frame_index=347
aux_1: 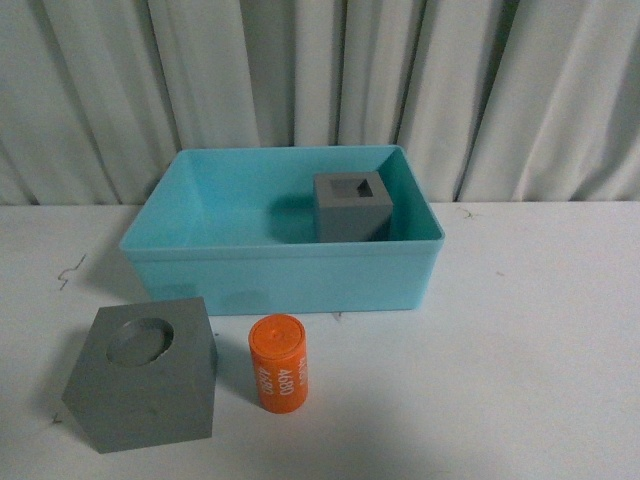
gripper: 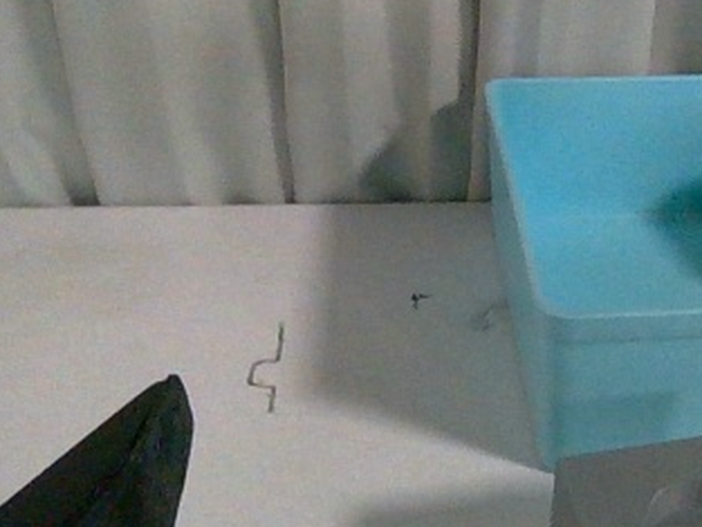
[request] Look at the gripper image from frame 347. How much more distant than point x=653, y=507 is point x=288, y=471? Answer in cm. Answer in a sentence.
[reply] Subtracting the depth of point x=653, y=507 from that of point x=288, y=471 gives 13.0 cm.
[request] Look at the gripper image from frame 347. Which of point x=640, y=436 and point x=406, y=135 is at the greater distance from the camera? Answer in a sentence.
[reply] Measured from the camera, the farther of point x=640, y=436 and point x=406, y=135 is point x=406, y=135.
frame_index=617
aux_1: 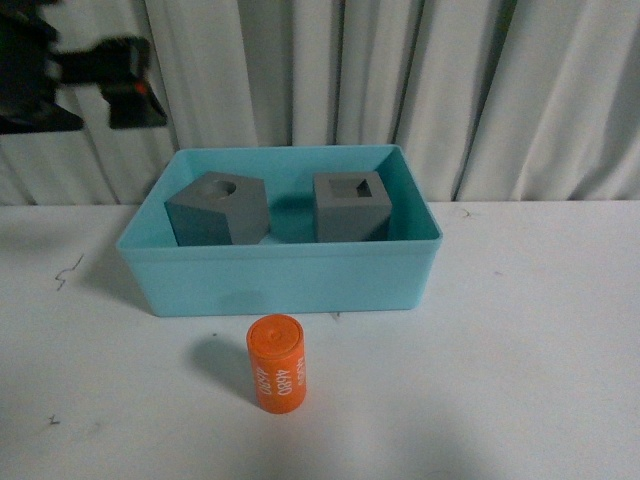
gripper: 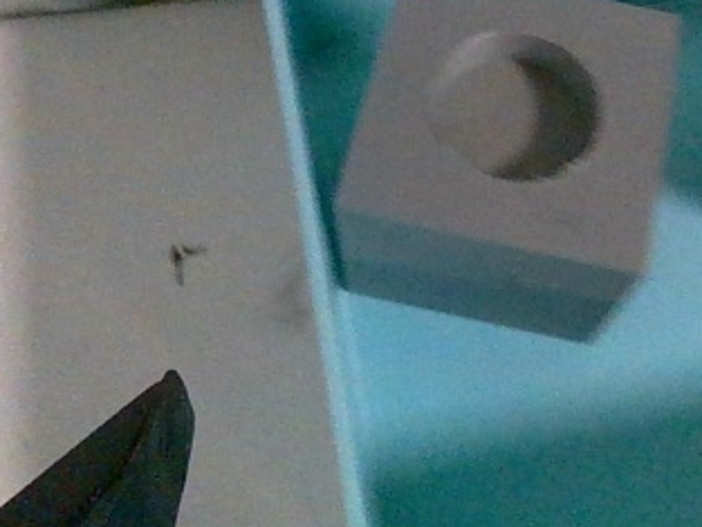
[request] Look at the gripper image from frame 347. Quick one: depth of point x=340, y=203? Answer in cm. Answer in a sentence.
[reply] From the lens, point x=340, y=203 is about 62.8 cm away.
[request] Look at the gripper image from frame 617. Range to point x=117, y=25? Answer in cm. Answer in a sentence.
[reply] The image puts point x=117, y=25 at a depth of 36.3 cm.
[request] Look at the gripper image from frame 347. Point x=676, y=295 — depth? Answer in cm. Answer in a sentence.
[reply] Point x=676, y=295 appears at a camera distance of 52.2 cm.
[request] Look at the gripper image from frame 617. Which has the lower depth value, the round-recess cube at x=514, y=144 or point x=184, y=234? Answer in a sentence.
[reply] Between the round-recess cube at x=514, y=144 and point x=184, y=234, the one closer to the camera is the round-recess cube at x=514, y=144.
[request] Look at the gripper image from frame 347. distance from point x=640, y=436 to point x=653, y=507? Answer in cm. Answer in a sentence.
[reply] The real-world distance between point x=640, y=436 and point x=653, y=507 is approximately 9.5 cm.
